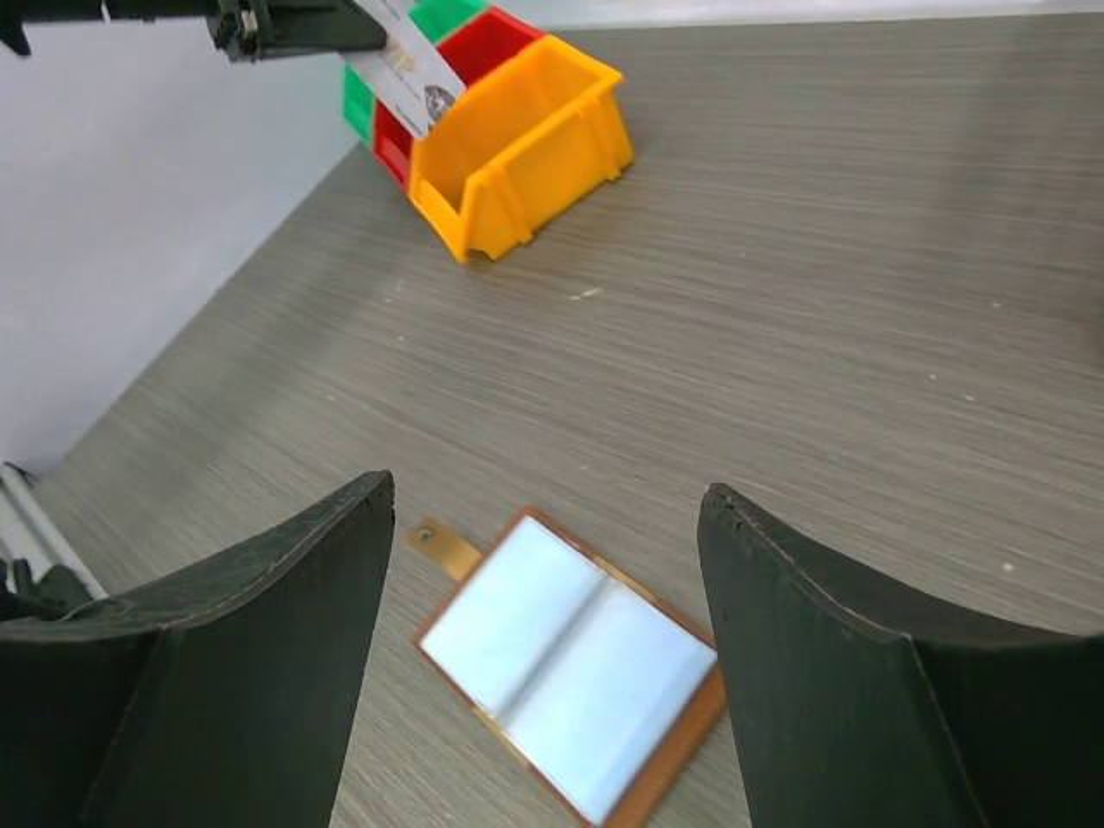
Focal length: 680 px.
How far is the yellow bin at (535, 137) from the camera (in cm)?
54.0
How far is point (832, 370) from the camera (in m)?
0.383
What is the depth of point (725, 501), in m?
0.129
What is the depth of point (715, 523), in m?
0.133
